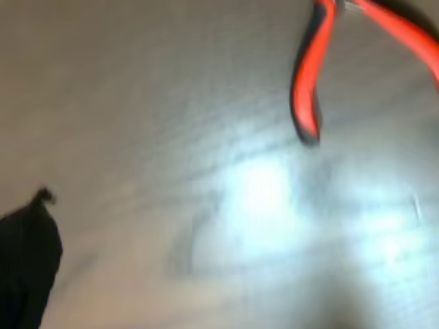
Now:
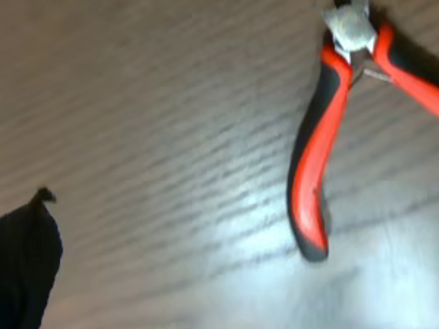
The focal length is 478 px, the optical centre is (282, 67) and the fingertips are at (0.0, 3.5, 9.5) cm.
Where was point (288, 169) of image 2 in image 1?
[290, 80]
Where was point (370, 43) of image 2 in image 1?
out of view
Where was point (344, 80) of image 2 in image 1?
[330, 11]
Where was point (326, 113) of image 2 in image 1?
[318, 37]
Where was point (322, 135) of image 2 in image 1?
[315, 54]
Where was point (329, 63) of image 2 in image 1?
out of view
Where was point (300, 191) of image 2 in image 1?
[299, 96]
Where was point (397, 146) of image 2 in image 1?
[369, 60]
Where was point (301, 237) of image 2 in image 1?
[301, 130]
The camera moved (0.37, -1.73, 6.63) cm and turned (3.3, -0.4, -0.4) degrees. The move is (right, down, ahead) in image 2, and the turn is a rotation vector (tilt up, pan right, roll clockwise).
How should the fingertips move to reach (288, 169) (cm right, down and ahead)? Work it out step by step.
Match in image 1: (290, 80)
Lens distortion: small
Corrected for the turn = (290, 80) rotated by (-3.3, 0.4, 0.4) degrees = (293, 108)
Shift in y = 108 - 169 = -61 px
Pixels from centre = 108 - 67 = 41 px
Depth = (focal length * move down - pixels from centre * move ahead) / shift = (478 * (-1.73) - 41 * 6.63) / (-61) = (-826.94 - 271.83) / (-61) = -1098.77 / (-61) = 18.0 cm
Right of the camera = (x - centre x) * depth / focal length = (288 - 282) * 18.0 / 478 = 0.2 cm
Down from the camera = (y - centre y) * depth / focal length = (169 - 67) * 18.0 / 478 = 3.8 cm
From the fingertips = (right, down, depth) - fingertips = (0.2, 3.8, 18.0) - (0.0, 3.5, 9.5) = (0.2, 0.3, 8.5) cm
If I closed now, would that point be between the fingertips? no
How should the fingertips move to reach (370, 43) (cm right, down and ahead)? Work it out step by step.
Match in image 1: out of view, so can't triangulate
Estimated depth: about 15.9 cm
Right of the camera = (x - centre x) * depth / focal length = (370 - 282) * 15.9 / 478 = 2.9 cm
Down from the camera = (y - centre y) * depth / focal length = (43 - 67) * 15.9 / 478 = -0.8 cm
From the fingertips = (right, down, depth) - fingertips = (2.9, -0.8, 15.9) - (0.0, 3.5, 9.5) = (2.9, -4.3, 6.4) cm
If I closed now, would that point be between the fingertips? no
